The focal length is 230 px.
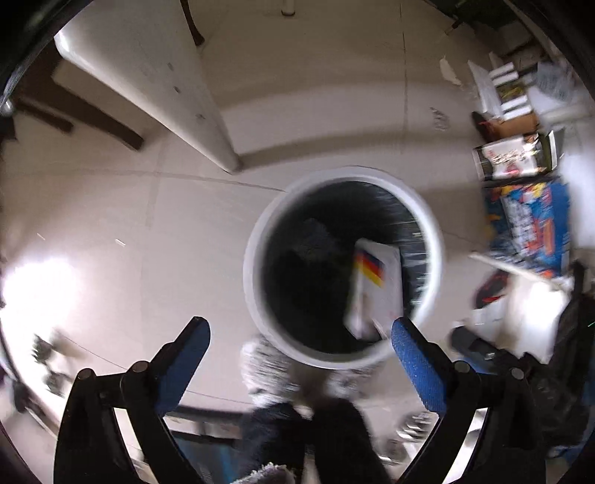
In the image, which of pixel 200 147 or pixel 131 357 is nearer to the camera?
pixel 200 147

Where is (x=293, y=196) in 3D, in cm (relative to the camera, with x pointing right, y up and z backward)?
(-0.5, 6.0, -23.7)

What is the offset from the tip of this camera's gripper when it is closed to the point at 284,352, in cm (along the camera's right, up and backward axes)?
(-1.6, -8.3, -12.3)

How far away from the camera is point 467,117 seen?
506 millimetres

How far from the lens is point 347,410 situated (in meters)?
0.44

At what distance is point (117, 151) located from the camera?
42.6 centimetres

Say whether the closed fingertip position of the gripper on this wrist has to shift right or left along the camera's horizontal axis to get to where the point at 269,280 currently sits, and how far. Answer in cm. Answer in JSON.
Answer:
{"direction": "left", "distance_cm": 3.6}

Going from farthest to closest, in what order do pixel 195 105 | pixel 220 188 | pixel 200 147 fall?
pixel 220 188 → pixel 200 147 → pixel 195 105

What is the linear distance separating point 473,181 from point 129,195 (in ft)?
3.27

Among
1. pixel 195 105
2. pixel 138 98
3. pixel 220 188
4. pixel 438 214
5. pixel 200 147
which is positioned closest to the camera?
pixel 138 98

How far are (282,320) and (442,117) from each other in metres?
0.71

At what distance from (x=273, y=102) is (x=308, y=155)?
0.16m

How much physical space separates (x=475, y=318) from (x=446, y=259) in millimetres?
301

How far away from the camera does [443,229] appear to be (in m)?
0.55

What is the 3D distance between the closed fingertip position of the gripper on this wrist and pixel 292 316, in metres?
0.19

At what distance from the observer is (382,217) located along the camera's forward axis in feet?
1.05

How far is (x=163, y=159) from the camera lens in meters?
0.45

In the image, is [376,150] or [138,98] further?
[376,150]

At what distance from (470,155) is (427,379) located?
77.7 cm

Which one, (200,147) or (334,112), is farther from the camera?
(334,112)

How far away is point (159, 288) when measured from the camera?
0.49 metres

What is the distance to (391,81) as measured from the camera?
1.549 feet

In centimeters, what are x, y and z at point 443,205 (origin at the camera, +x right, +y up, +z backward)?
(40.8, 13.4, -53.8)

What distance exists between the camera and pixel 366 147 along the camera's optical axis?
1.628 ft

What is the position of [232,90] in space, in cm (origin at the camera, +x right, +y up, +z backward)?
(-16.3, 40.4, -44.2)

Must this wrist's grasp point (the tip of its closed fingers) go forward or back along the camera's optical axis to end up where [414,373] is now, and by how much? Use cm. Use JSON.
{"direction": "back", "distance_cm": 5.5}

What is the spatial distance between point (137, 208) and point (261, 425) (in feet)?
1.90
